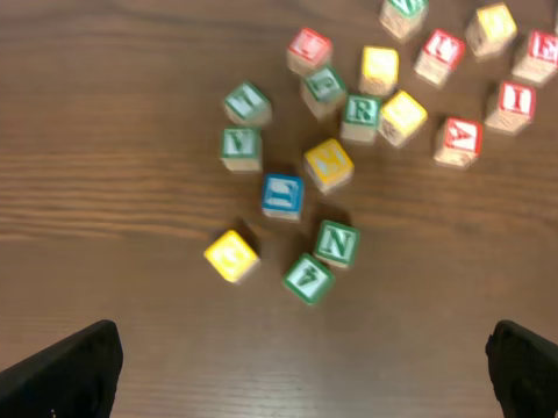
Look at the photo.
- If I'm looking through this camera, how far away is the spot at pixel x=156, y=239?
- Depth: 0.340 m.
- Could you estimate how far the spot at pixel x=514, y=65 is from the camera?
- Close to 0.358 m.
- Looking at this photo, what's the depth of the spot at pixel x=2, y=295?
- That's 0.337 m.
- I want to know how far the spot at pixel x=341, y=251 is from the camera.
- Maybe 0.297 m.
- Check: the spot at pixel x=363, y=127 nearer than 0.6 m to camera?
- Yes.
- What's the distance from my viewpoint to the spot at pixel x=224, y=175?
- That's 0.350 m.
- how far apart the spot at pixel x=396, y=181 and the spot at pixel x=224, y=175
- It comes to 0.157 m.
